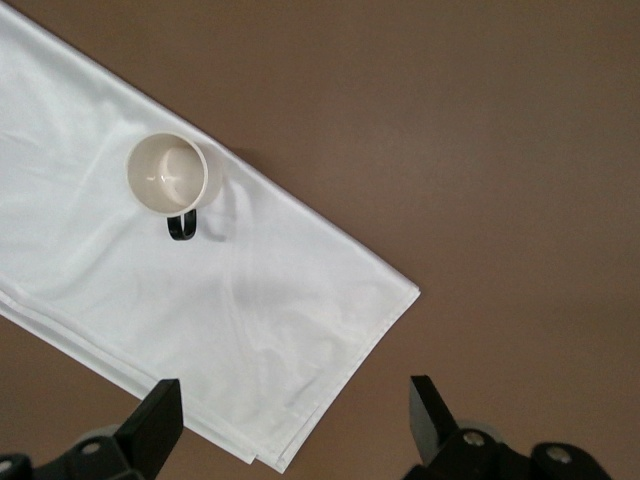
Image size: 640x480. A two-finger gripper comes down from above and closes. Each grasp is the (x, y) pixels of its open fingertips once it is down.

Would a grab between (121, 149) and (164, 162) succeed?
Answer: Yes

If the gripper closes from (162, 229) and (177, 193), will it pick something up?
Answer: Yes

